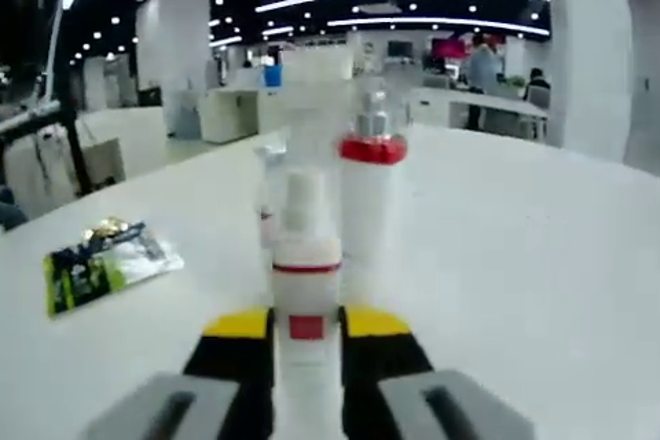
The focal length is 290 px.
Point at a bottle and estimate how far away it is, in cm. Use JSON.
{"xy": [374, 147], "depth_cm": 15.8}
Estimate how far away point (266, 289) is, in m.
0.233
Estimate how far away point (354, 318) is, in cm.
9.3
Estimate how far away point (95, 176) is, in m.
1.637
